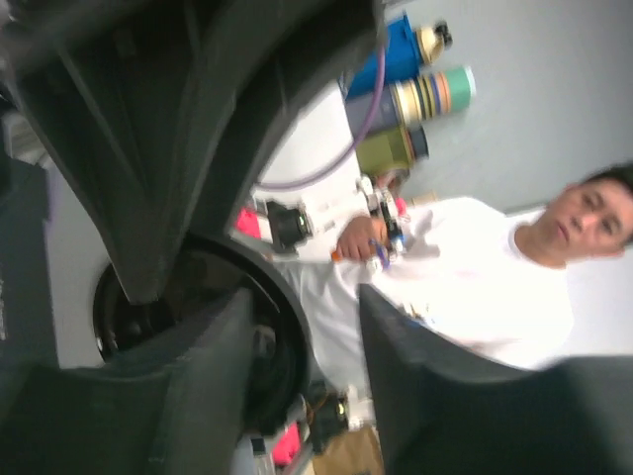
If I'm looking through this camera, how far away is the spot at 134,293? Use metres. 0.132 metres
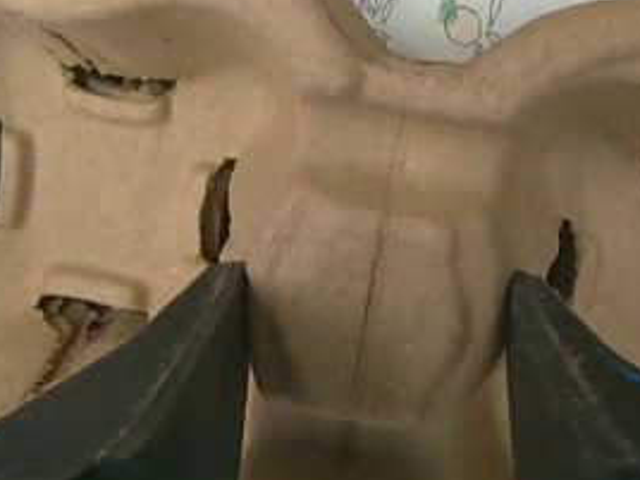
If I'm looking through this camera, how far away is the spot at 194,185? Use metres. 0.165 metres
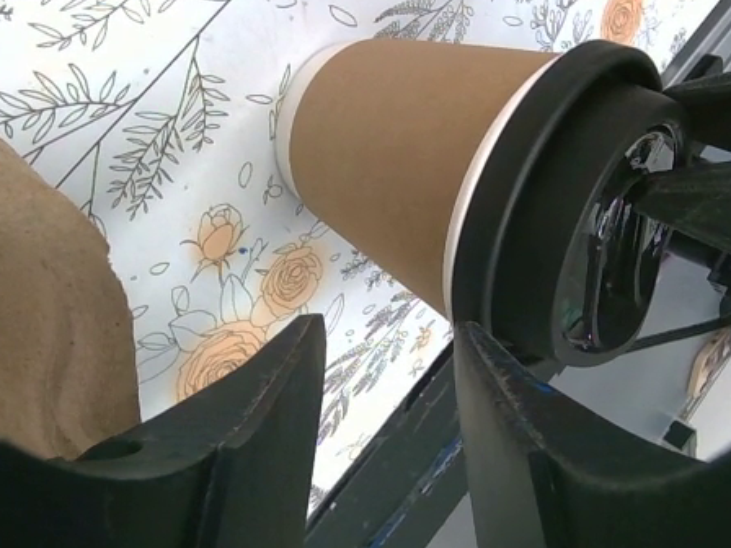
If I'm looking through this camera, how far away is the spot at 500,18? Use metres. 0.257 metres
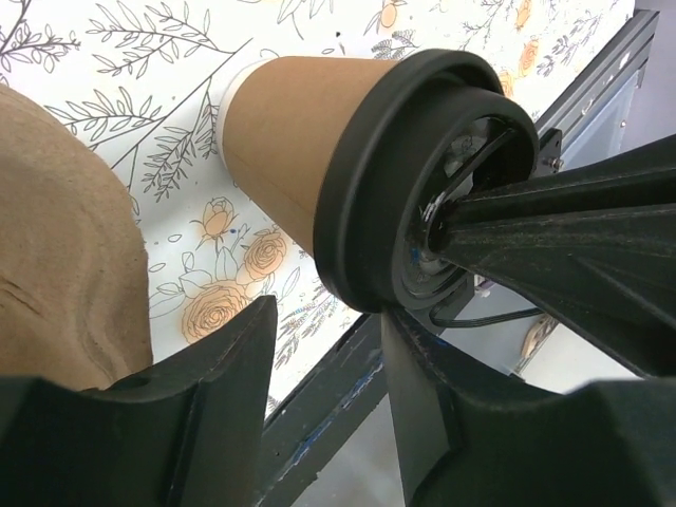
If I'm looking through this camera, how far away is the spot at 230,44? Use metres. 0.165 metres
